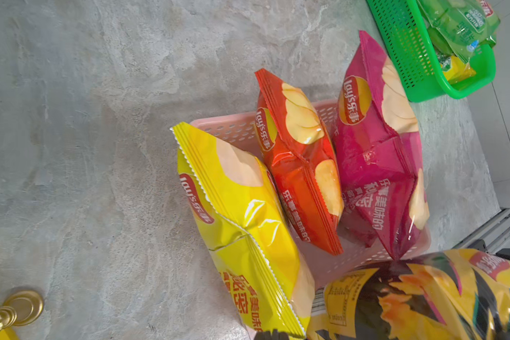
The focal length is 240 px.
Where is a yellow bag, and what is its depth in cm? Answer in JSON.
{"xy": [224, 178], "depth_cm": 16.4}
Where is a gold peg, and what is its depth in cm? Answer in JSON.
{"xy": [20, 310], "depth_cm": 22.6}
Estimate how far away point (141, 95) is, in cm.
32.2
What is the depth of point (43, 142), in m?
0.27
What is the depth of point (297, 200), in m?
0.24
